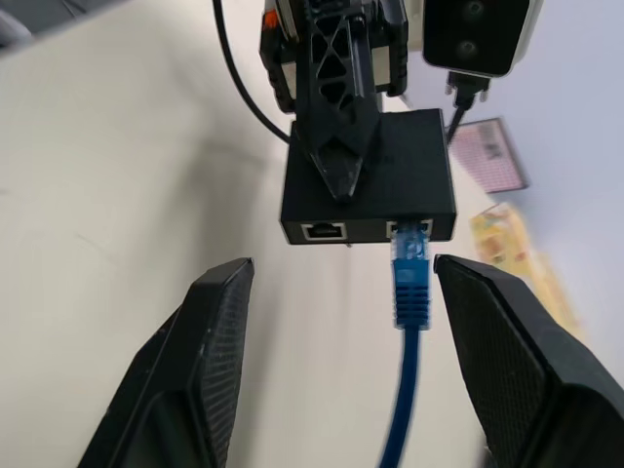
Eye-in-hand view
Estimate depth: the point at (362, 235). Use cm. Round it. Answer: 13 centimetres from the camera.
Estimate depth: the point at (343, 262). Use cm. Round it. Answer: 32 centimetres from the camera.
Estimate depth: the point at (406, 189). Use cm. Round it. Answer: 12 centimetres from the camera.
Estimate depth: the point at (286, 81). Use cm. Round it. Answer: 16 centimetres from the camera.
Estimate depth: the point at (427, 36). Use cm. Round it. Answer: 16 centimetres from the camera.
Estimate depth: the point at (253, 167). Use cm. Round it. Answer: 30 centimetres from the camera.
